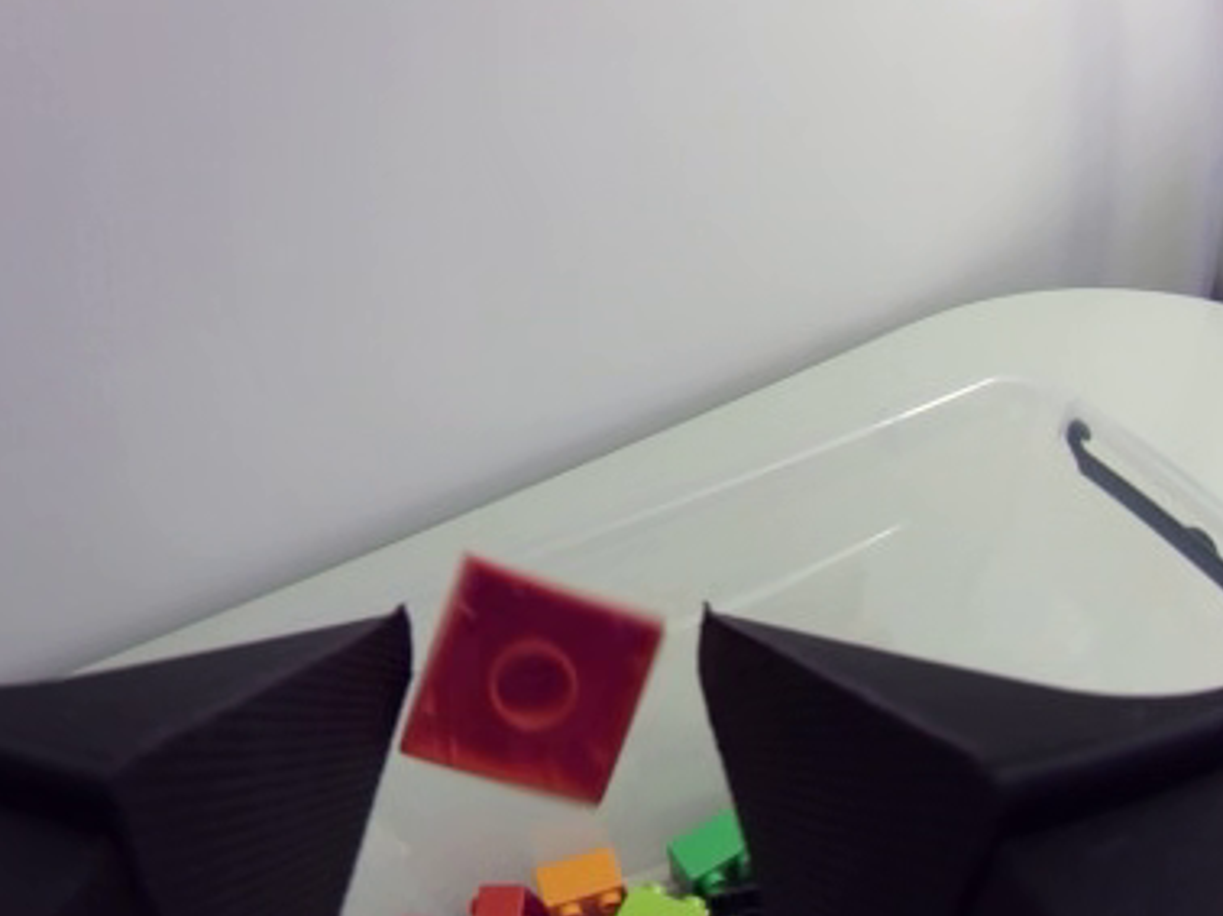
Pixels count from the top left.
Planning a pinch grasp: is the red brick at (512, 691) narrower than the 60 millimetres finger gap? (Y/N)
Y
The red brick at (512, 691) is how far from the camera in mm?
99 millimetres
